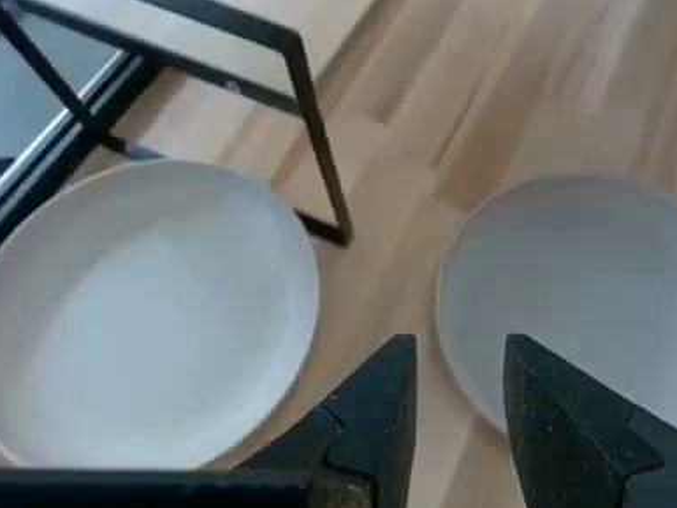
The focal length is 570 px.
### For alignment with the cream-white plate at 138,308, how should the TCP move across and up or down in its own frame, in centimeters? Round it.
left: 18 cm, then down: 9 cm

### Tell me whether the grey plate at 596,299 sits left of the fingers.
no

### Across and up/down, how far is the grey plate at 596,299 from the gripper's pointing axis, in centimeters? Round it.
right: 10 cm, then down: 9 cm

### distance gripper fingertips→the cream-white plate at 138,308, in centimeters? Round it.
about 31 cm

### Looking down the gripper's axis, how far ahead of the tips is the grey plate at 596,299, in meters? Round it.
about 0.23 m

